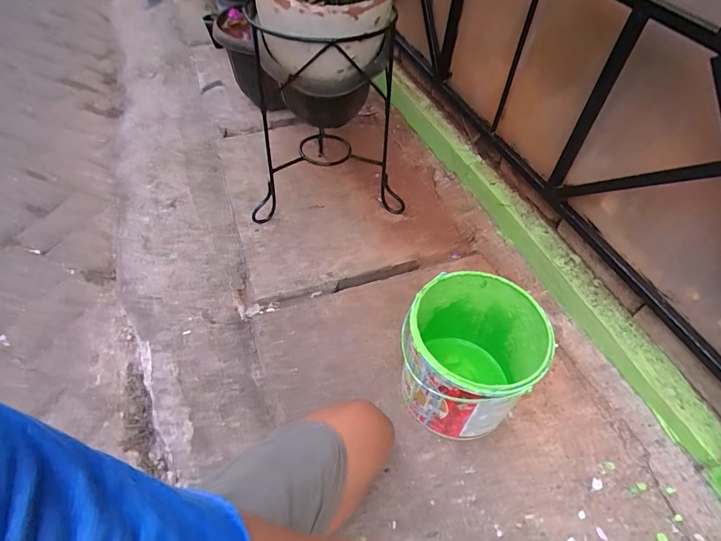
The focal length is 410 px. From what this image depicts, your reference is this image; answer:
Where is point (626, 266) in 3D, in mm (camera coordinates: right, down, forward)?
(453, -7, 704)

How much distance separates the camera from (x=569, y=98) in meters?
0.74

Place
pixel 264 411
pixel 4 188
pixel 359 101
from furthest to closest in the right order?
pixel 4 188 > pixel 359 101 > pixel 264 411

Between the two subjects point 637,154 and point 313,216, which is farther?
point 313,216

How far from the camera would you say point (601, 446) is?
2.080ft

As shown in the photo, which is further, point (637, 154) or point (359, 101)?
point (359, 101)

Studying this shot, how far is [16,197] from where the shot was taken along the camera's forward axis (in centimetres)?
113.7

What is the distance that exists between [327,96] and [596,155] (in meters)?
0.47

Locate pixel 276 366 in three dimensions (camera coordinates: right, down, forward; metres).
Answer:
(-0.145, 0.166, 0.709)

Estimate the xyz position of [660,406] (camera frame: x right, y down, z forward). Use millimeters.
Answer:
(457, 207, 627)

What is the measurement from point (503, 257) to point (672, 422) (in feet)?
1.31

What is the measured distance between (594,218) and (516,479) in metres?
0.46

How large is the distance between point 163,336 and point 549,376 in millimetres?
722

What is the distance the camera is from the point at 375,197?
99.7 centimetres

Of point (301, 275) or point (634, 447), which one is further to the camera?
point (301, 275)

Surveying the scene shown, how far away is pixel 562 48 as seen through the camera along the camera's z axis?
28.64 inches

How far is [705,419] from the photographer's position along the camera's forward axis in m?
0.61

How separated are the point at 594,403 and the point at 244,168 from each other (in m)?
0.93

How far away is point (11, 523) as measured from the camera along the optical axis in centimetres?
14.0

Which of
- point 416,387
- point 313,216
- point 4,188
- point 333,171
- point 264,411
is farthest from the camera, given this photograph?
point 4,188

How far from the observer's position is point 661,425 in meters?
0.64

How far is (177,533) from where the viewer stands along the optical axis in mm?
174

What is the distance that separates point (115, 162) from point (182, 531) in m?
1.32
